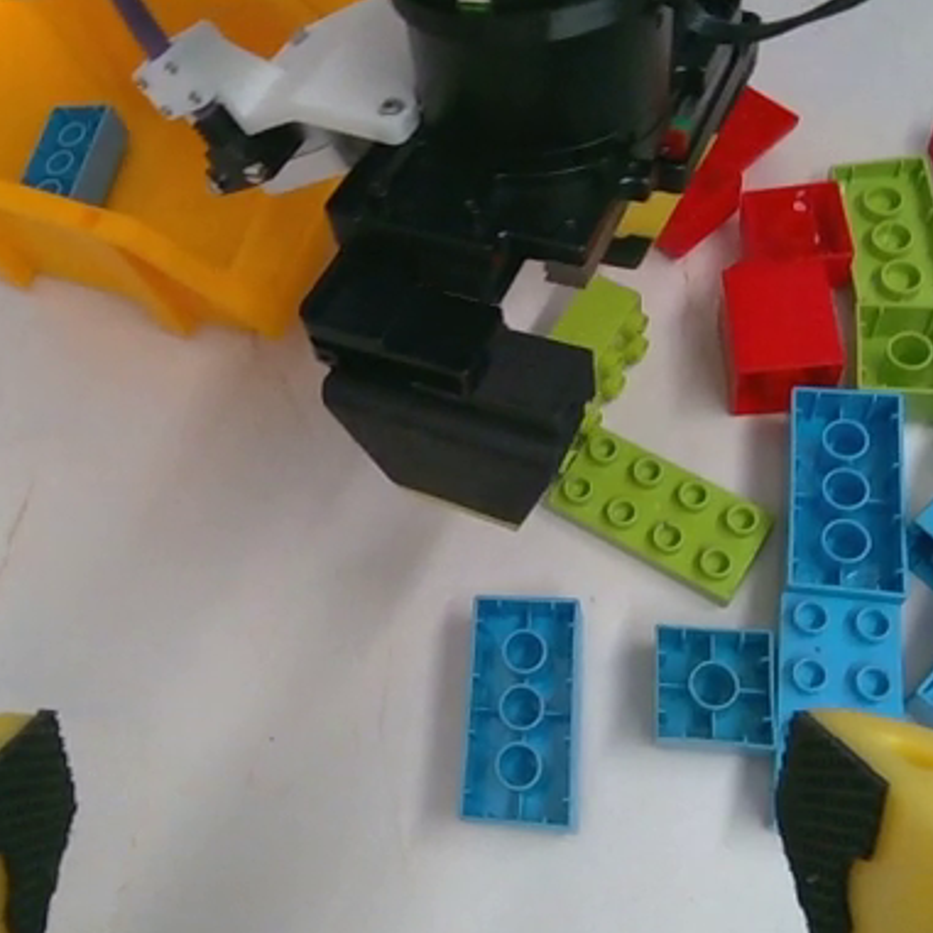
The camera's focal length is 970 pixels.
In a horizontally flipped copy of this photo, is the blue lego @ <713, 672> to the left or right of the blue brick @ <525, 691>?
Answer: Left.
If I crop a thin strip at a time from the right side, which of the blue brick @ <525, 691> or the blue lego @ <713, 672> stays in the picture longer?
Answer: The blue brick.
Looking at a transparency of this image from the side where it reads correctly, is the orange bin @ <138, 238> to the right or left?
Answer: Left.
